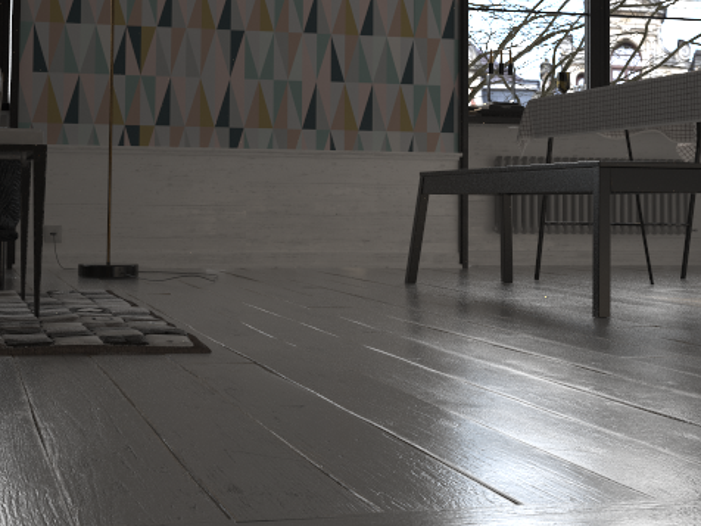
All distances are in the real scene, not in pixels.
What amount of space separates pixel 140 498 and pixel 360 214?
17.4 ft

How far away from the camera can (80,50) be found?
6236 millimetres

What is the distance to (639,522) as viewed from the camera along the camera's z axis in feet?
4.49

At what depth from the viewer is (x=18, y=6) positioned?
6116 mm

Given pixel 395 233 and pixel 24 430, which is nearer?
pixel 24 430

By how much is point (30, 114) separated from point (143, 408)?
4.44 meters

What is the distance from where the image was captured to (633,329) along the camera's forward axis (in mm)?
3529

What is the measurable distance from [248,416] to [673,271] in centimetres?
506

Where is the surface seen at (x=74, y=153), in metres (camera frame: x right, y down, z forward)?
(-1.34, -0.53, 6.25)

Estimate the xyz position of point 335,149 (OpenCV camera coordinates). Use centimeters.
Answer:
(-8, -58, 664)

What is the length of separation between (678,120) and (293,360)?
2.36 metres

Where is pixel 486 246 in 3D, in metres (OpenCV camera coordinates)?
(0.74, -0.09, 7.22)

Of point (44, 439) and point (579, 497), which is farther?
point (44, 439)

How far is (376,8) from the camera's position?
667cm

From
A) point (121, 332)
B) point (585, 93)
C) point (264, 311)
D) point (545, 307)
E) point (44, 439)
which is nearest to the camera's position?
point (44, 439)

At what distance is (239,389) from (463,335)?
113cm

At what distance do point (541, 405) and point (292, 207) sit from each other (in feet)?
14.8

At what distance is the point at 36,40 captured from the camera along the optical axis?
20.2 ft

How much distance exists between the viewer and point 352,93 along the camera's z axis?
6.65m

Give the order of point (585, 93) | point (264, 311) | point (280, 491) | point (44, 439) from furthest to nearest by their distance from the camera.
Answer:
point (585, 93), point (264, 311), point (44, 439), point (280, 491)

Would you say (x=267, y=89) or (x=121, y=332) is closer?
(x=121, y=332)

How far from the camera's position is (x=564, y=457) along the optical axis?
5.63 ft

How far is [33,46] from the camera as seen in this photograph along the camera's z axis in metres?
6.17
